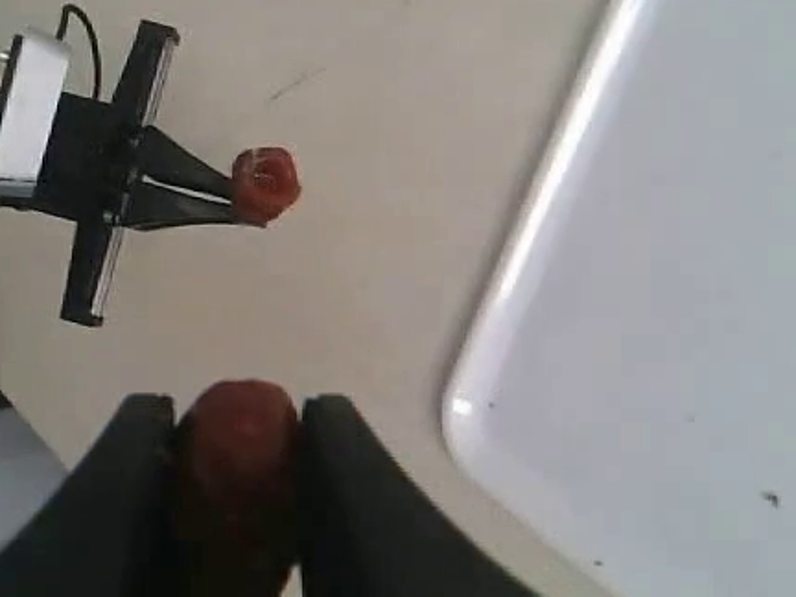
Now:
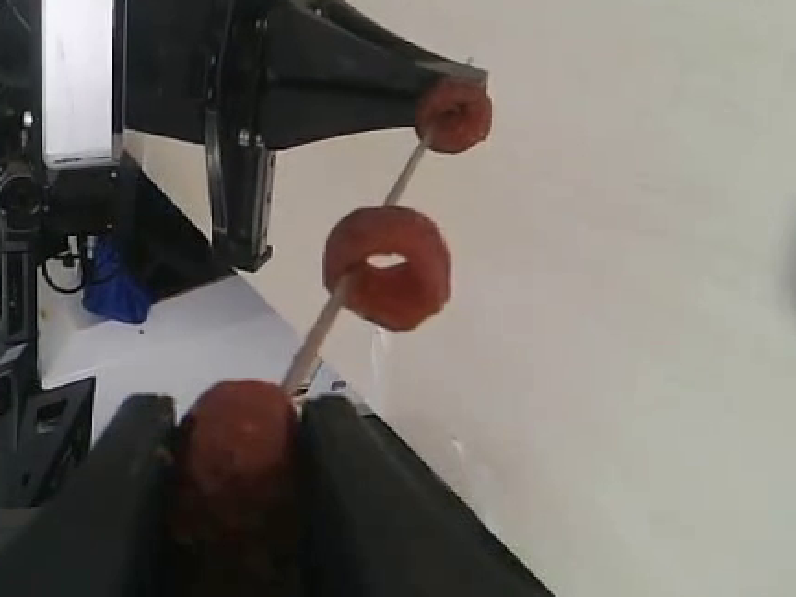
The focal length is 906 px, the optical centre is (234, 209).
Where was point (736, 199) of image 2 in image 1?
[404, 344]
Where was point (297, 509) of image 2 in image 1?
on the gripper
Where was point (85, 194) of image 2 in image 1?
out of view
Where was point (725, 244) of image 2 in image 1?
[395, 378]
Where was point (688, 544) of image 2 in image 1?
out of view
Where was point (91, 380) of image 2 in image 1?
out of view
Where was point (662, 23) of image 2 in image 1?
[365, 208]
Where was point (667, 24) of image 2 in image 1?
[369, 210]
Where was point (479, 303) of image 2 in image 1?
hidden
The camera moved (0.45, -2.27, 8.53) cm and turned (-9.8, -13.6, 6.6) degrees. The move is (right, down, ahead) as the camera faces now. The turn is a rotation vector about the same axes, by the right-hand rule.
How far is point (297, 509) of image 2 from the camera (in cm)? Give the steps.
Same point in image 1: it moves with the camera, so can't triangulate
Estimated depth ≈ 10.6 cm
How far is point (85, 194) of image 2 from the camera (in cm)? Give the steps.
Same point in image 1: out of view, so can't triangulate
Estimated depth ≈ 118.0 cm
